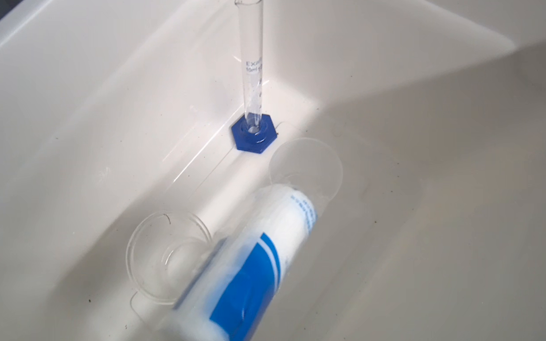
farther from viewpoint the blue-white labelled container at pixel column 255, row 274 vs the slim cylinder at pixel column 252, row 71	slim cylinder
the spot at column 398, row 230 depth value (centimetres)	26.8
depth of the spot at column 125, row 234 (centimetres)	24.7
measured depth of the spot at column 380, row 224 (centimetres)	26.9
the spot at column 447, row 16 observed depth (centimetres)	19.6
